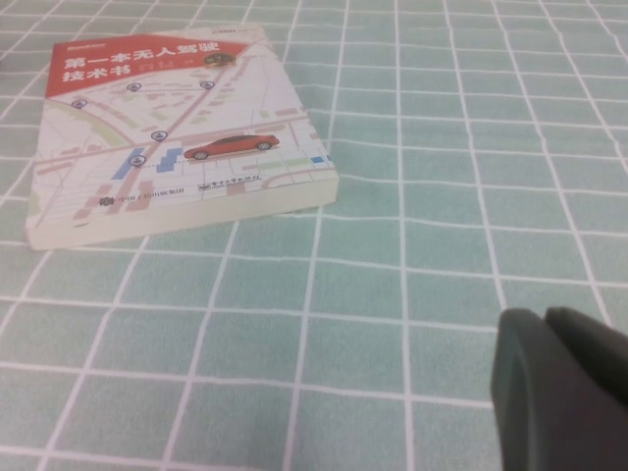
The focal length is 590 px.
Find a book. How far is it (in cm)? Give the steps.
Position in the image: (173, 130)
Edges: (37, 149), (305, 110)
Apparent size = sqrt((305 - 37)^2 + (149 - 110)^2) = 271 px
True size ≈ 17.3 cm
Distance from the camera = focal length * true size / apparent size = 590 * 17.3 / 271 = 37.7 cm
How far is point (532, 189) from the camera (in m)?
0.36
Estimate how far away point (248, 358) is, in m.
0.27
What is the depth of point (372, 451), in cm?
23.6
